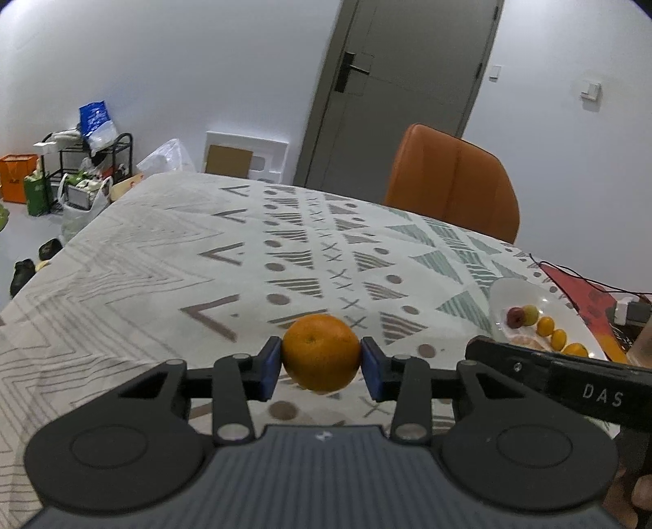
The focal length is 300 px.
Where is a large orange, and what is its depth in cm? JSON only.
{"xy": [320, 346], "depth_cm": 13.1}
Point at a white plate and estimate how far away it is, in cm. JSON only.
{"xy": [508, 292], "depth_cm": 30.5}
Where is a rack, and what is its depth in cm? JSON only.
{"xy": [123, 142], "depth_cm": 132.5}
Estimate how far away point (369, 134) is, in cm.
151.1
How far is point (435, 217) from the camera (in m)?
0.758
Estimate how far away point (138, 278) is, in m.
0.215
